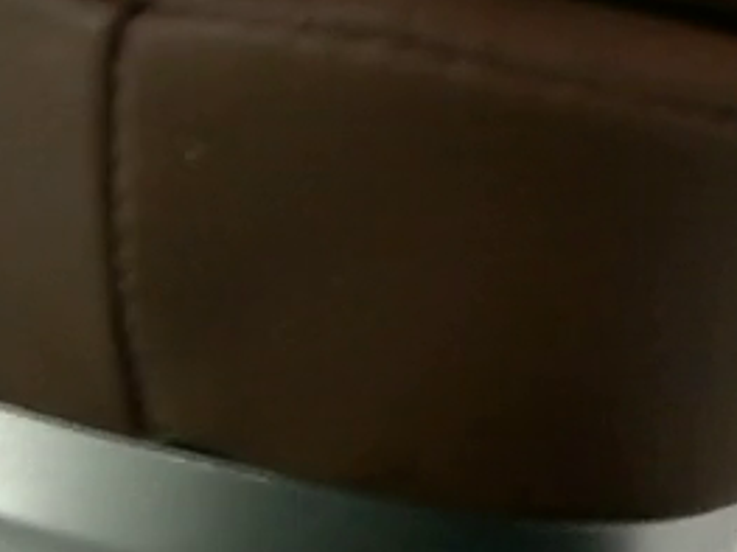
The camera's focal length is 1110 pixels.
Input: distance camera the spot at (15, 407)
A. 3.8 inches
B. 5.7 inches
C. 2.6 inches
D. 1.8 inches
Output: C
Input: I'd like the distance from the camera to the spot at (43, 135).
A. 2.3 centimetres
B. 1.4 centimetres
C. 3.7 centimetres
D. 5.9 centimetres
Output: D
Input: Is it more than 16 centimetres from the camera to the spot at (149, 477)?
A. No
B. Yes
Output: A
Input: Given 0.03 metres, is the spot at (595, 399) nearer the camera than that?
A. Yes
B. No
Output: B
